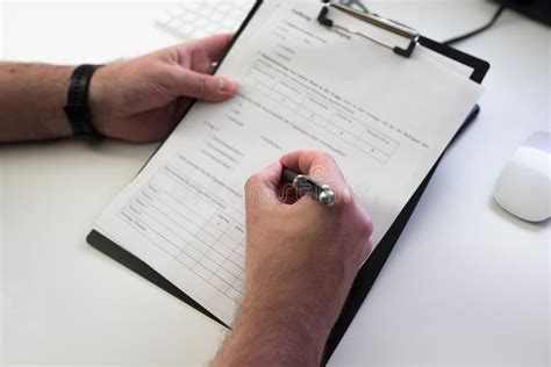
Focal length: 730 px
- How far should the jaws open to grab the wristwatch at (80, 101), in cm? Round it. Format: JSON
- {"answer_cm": 2}
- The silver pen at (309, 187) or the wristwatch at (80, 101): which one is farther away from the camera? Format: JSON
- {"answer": "wristwatch"}
